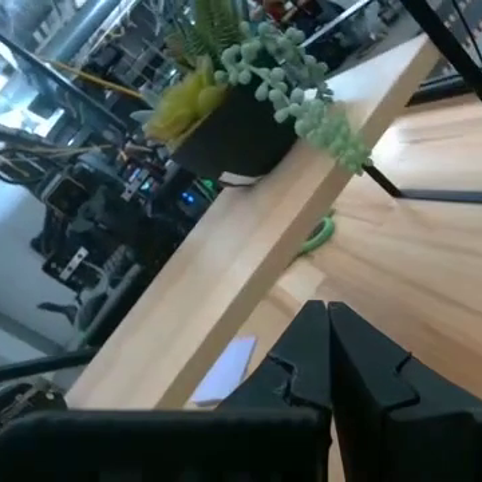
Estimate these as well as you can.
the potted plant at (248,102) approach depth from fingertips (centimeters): 19
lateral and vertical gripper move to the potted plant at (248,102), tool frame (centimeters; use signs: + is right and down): (-4, -4)
